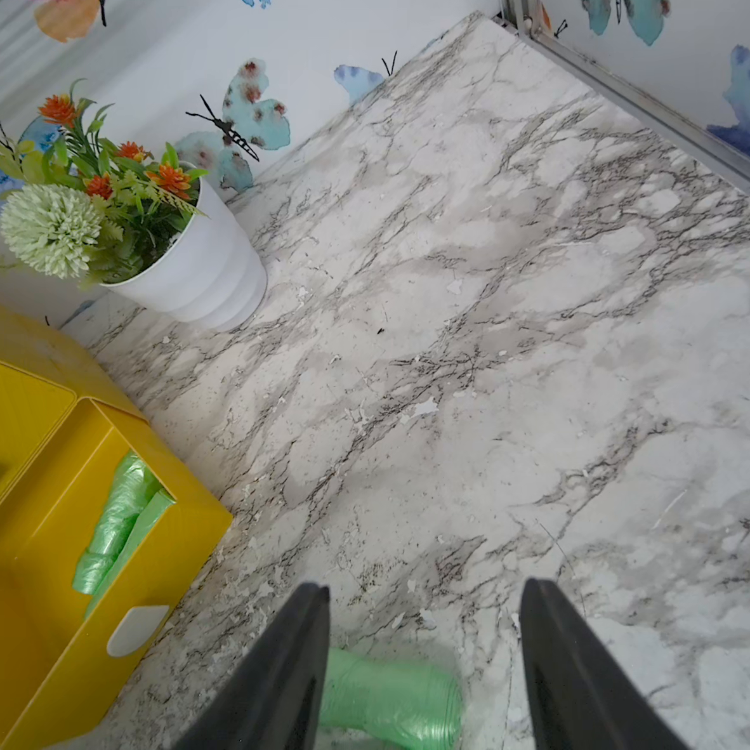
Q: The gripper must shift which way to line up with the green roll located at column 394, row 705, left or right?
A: left
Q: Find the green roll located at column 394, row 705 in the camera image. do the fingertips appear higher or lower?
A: higher
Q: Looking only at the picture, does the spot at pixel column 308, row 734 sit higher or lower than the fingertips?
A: lower
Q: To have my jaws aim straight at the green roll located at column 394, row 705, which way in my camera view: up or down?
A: down
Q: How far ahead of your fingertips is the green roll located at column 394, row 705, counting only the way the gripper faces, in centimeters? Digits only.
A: 7.5
